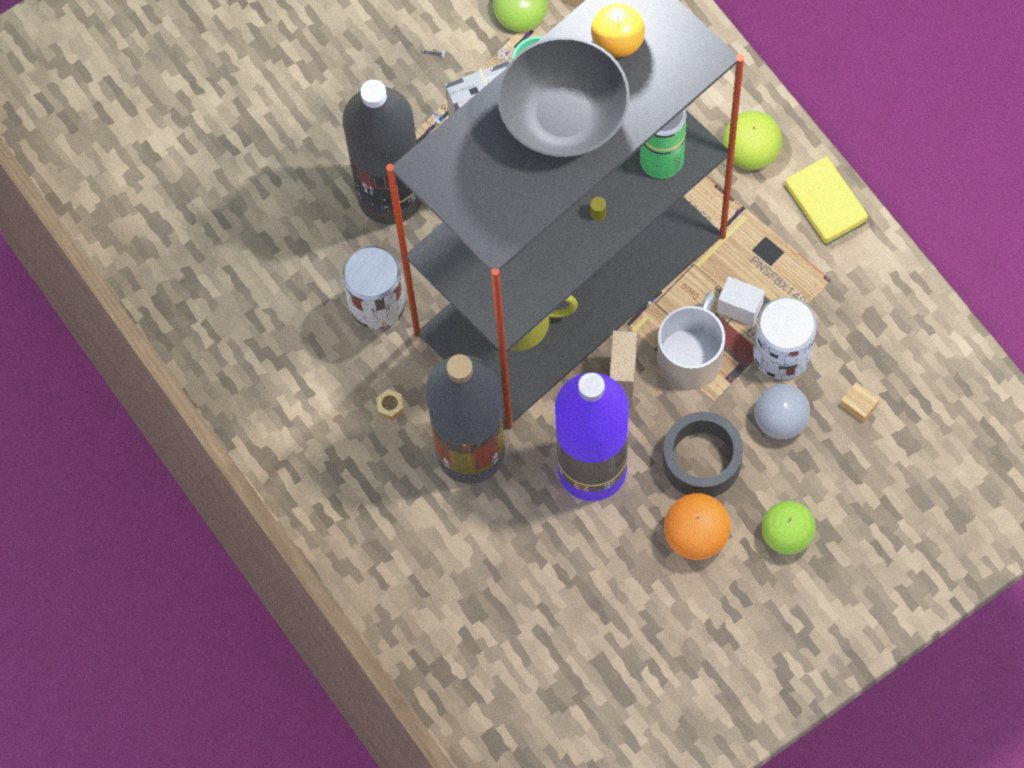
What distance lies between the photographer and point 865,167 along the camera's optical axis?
4.57 meters

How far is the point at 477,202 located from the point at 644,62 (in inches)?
10.02

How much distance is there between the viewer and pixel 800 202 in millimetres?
3841

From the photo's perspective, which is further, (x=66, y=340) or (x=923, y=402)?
(x=66, y=340)

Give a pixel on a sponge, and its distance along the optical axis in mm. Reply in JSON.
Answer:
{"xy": [826, 201], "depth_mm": 3838}

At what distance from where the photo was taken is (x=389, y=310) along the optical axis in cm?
377.1

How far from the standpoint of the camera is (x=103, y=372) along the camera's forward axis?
14.472 ft

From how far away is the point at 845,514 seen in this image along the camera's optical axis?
146.39 inches

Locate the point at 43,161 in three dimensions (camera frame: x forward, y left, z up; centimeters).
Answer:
(391.6, 62.0, 29.5)

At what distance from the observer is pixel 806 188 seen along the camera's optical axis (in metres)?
3.85

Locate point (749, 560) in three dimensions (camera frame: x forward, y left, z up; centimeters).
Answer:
(370.1, -29.7, -22.1)

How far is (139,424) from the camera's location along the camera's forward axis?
4.40m

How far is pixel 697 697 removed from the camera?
364.4 centimetres

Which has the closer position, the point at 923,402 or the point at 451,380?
the point at 451,380

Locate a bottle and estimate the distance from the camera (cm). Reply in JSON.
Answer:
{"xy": [377, 146], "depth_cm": 364.8}

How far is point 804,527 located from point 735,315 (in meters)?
0.31

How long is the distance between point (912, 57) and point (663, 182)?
3.824 ft

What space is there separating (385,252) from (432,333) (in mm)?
135

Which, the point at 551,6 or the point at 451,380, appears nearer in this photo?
the point at 451,380
